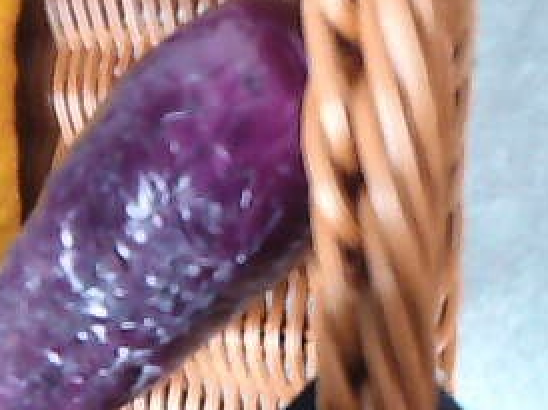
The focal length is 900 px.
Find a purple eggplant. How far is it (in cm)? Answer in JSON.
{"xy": [171, 219], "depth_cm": 12.2}
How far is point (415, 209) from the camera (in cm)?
9.6
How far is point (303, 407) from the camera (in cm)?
11.2
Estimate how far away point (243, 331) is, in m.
0.20
